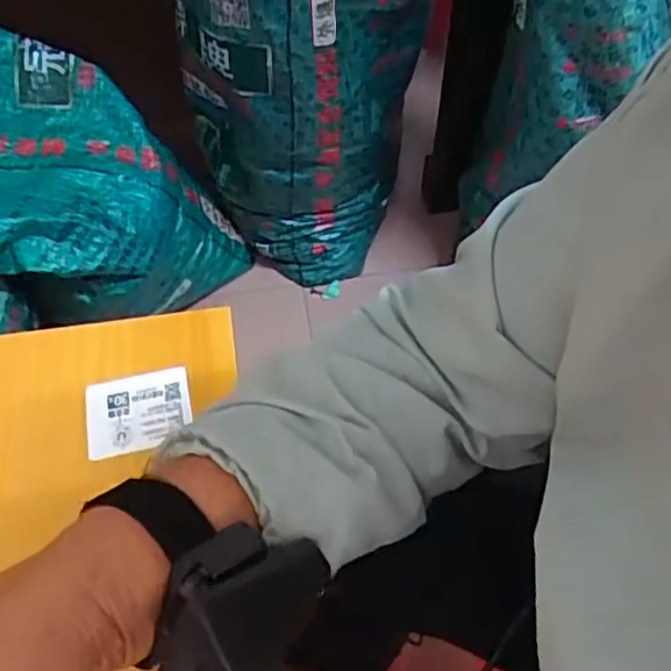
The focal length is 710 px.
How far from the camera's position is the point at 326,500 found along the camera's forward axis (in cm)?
28.6

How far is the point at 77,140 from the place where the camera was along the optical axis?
89.2 cm

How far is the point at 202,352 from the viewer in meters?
0.438

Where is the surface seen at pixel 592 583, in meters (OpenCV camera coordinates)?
(0.088, 0.085, 0.259)

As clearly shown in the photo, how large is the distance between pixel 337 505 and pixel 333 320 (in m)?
0.815

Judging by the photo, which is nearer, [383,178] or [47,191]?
[47,191]

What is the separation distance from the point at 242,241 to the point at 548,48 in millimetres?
555

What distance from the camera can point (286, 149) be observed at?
91.2 cm

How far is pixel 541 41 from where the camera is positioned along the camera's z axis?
70.5 cm

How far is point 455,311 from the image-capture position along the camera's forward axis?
313 millimetres

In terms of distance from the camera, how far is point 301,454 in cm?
29.4

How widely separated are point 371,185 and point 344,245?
11.0 centimetres

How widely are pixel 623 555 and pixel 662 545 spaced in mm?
15

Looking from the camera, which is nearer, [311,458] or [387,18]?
[311,458]

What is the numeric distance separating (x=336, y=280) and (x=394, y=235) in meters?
0.121

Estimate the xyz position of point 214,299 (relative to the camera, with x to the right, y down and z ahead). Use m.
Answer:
(-0.189, -0.057, 1.107)

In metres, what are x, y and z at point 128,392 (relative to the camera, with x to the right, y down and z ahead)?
(-0.122, 0.033, 0.420)

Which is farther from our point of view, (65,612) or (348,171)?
(348,171)

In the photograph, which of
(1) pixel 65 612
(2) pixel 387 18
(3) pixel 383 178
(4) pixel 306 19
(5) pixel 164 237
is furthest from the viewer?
(3) pixel 383 178

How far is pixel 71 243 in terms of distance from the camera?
81.7 cm

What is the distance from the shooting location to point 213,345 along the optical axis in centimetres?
44.0

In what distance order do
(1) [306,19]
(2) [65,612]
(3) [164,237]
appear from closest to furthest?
1. (2) [65,612]
2. (1) [306,19]
3. (3) [164,237]

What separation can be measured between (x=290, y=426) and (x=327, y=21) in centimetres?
60.5
